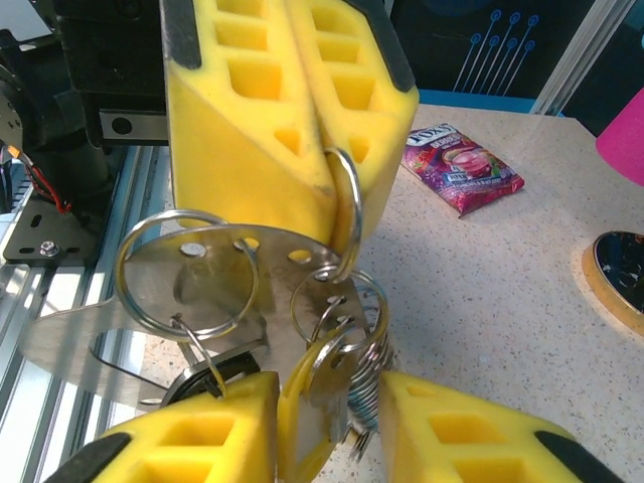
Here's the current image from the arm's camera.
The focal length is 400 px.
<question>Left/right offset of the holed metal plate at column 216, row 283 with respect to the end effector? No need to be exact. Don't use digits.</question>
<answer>two centimetres to the left</answer>
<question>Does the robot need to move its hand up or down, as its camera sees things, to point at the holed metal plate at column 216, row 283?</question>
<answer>up</answer>
